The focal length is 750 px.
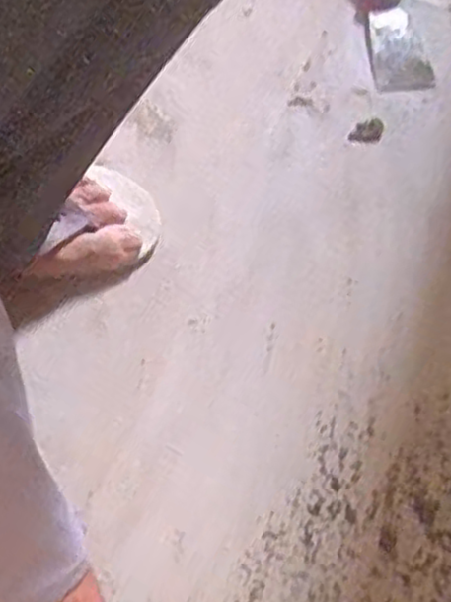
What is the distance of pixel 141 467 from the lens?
1.594 ft

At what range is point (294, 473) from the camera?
1.604 ft

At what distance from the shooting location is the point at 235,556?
0.460 meters

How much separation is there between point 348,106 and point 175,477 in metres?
0.349

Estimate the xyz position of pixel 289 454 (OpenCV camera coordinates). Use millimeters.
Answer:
(40, 101, 496)

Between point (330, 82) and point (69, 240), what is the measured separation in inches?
10.79

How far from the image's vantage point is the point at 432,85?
66.6cm

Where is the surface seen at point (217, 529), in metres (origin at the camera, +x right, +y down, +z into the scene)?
(-0.006, 0.143, 0.468)

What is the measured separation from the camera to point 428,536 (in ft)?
1.569

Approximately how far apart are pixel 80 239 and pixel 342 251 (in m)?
0.201

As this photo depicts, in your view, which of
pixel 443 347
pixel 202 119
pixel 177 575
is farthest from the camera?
pixel 202 119

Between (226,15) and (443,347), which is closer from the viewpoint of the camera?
(443,347)

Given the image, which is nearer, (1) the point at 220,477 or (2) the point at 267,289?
(1) the point at 220,477

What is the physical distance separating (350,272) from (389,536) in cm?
19.4

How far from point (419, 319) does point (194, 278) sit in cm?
16.4

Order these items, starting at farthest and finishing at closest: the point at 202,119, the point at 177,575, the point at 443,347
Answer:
the point at 202,119
the point at 443,347
the point at 177,575

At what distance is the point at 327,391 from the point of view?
0.523 m

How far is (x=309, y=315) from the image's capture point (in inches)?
21.67

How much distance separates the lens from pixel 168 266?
0.551 m

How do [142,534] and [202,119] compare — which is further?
[202,119]

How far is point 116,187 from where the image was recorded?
567 mm

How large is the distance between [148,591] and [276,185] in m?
0.322

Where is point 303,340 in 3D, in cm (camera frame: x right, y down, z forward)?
(5.4, 2.9, 54.1)
